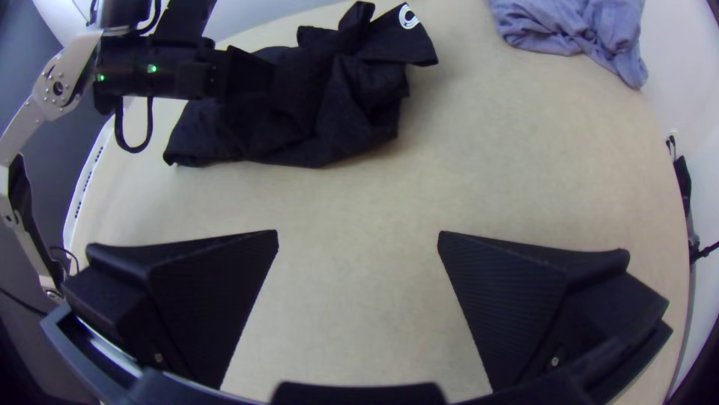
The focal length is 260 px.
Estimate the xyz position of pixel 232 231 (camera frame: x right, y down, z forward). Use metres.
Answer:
(-0.121, 0.056, 0.218)

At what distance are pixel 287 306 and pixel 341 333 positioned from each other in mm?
47

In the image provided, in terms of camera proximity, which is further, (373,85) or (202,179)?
(202,179)

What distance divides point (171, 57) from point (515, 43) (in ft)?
1.08

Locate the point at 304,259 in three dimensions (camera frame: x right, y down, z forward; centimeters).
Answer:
(-4.3, 6.7, 18.7)

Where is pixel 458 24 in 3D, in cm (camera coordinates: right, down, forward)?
(12.7, -19.0, 27.5)

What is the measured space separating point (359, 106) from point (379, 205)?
0.245 feet

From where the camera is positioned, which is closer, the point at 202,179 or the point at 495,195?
the point at 495,195

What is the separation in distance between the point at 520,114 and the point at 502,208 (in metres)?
0.09

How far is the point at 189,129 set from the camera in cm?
26.8

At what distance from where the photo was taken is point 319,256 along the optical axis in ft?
0.61

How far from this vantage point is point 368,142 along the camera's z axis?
0.610 feet

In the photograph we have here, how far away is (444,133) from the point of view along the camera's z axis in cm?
20.6

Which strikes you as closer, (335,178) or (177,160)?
(335,178)

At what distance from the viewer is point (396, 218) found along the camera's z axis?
18.3 centimetres

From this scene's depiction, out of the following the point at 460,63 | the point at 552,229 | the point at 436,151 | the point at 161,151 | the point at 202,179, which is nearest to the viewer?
the point at 552,229

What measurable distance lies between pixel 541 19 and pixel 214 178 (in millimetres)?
418

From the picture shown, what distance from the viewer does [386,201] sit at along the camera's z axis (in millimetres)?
192

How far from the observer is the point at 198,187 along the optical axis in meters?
0.26

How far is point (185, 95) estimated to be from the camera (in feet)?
0.44

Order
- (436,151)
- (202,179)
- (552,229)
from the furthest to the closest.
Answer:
(202,179) → (436,151) → (552,229)

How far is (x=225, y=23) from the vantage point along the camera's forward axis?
571 millimetres

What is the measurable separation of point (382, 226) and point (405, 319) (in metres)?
0.07
